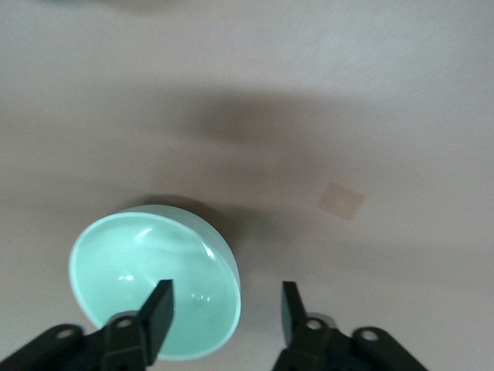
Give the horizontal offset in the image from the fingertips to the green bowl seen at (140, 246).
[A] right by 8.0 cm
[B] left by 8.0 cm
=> [B] left by 8.0 cm
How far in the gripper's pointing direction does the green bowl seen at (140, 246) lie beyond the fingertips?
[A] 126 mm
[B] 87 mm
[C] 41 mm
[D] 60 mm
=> [B] 87 mm
